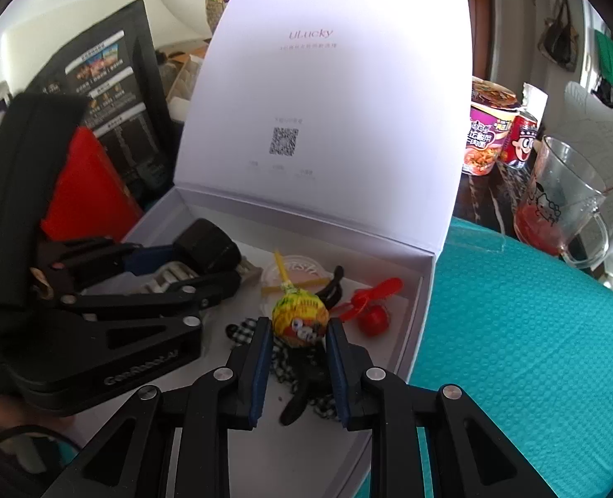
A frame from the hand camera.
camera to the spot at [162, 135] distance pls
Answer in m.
0.242
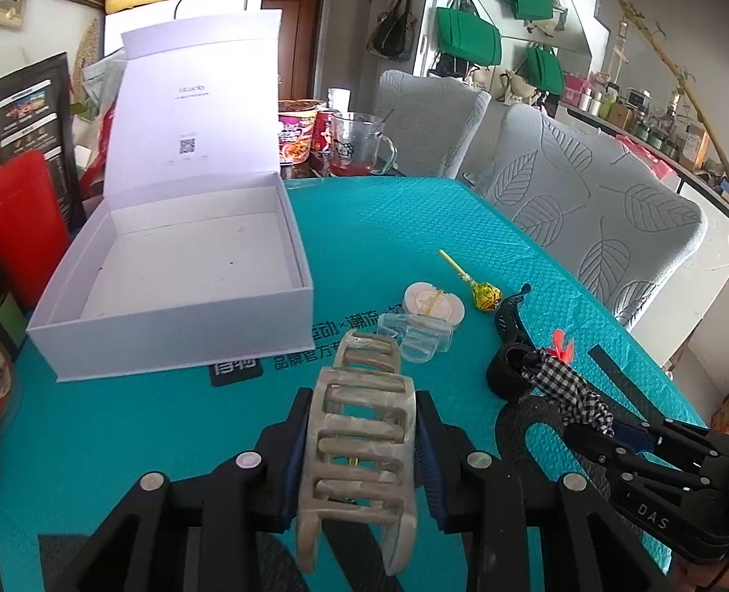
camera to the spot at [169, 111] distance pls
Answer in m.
0.301
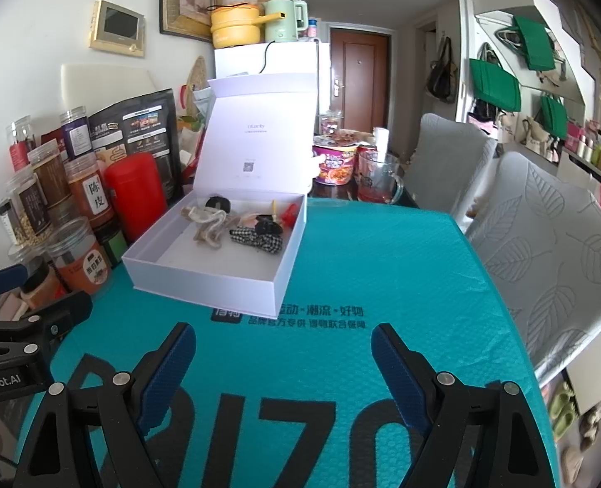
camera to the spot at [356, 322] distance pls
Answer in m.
0.281
